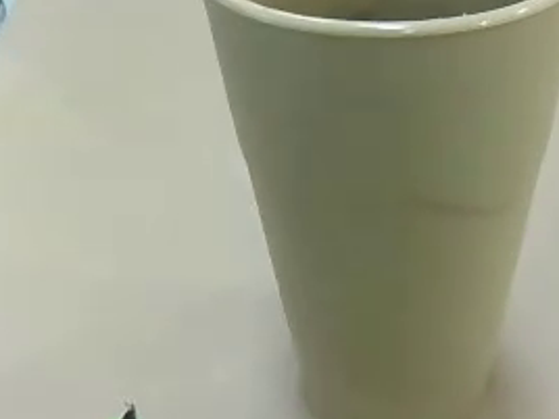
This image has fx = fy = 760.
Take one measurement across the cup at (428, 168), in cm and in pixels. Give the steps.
Real span ~ 7.1 cm
Opposite edges: (236, 129), (532, 190)
Span in the image = sqrt((532 - 236)**2 + (190 - 129)**2) = 302 px
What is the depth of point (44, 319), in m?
0.290
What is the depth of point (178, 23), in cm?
47.1
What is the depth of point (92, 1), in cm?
51.1
